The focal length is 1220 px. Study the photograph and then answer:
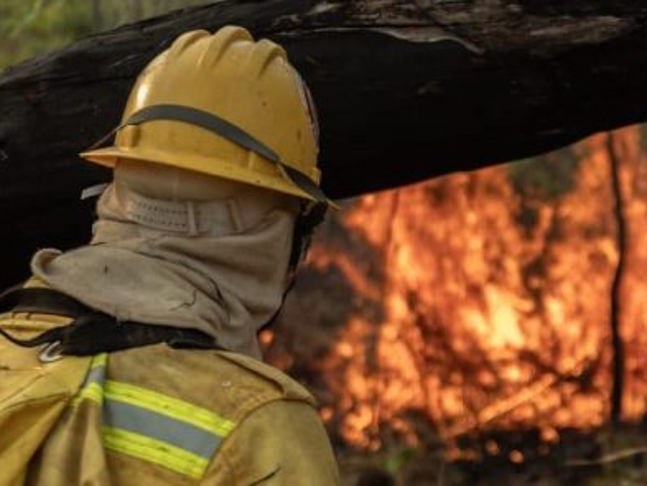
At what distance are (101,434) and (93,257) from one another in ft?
1.56

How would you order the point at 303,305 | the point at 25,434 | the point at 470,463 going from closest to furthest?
the point at 25,434 → the point at 470,463 → the point at 303,305

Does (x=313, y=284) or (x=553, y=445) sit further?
(x=313, y=284)

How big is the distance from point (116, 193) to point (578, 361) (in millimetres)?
5645

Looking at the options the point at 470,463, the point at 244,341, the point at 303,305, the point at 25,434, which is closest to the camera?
the point at 25,434

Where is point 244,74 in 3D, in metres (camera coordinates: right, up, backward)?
(-0.17, 0.36, -2.60)

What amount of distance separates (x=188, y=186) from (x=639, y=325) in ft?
19.2

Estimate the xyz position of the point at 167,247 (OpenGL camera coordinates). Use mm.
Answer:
(-310, -10, -2435)

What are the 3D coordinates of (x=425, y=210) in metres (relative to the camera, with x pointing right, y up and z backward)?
(0.67, 0.22, -7.93)

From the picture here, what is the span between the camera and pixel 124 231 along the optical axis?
2506mm

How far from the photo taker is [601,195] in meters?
8.18

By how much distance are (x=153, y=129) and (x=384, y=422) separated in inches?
222

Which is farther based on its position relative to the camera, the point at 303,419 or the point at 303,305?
the point at 303,305

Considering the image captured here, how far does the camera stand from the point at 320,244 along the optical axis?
36.0 ft

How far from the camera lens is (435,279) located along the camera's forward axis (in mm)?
7907

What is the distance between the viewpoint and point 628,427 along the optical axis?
25.1ft

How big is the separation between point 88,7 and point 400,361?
12.2 feet

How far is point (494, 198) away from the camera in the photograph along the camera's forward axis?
26.8 feet

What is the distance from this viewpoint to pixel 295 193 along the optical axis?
101 inches

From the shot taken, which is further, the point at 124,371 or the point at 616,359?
the point at 616,359

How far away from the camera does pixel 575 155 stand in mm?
9010

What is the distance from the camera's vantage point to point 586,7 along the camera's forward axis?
3.44 m

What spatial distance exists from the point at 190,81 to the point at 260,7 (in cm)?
123
